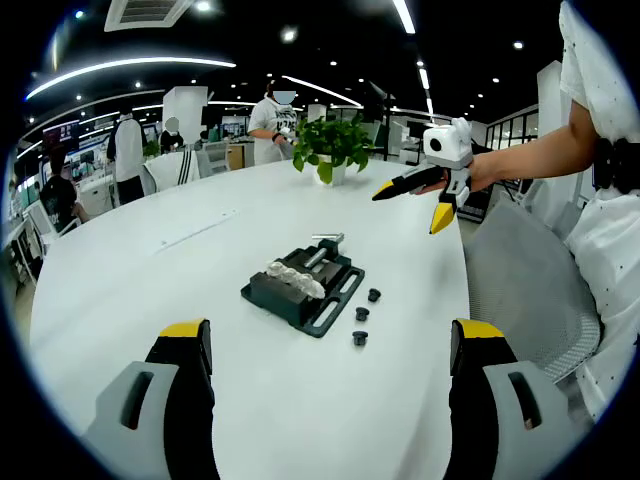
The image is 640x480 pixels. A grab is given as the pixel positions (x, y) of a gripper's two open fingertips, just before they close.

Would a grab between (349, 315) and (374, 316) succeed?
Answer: Yes

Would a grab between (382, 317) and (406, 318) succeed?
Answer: No

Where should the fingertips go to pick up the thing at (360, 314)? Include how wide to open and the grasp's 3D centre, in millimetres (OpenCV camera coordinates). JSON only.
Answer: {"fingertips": [[342, 314], [380, 317]], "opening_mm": 51, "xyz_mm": [46, 111, 260]}

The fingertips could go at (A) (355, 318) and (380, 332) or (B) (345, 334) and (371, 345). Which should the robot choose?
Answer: B

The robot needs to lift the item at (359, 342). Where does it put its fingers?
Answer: [[342, 336], [374, 343]]

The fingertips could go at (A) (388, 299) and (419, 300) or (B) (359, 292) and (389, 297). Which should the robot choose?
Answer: B

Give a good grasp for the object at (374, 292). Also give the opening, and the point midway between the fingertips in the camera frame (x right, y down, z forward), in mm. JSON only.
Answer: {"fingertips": [[357, 295], [389, 298]], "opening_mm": 48, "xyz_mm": [68, 95, 295]}

